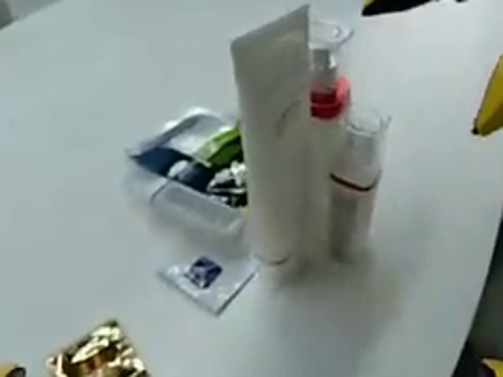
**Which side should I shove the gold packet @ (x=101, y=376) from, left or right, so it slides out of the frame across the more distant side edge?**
Left

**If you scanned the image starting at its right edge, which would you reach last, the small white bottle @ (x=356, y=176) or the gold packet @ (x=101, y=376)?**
The gold packet

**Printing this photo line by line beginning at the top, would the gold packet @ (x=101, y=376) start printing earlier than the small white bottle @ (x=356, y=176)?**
No

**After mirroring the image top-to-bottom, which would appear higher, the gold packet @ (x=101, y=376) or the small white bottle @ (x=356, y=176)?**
The gold packet

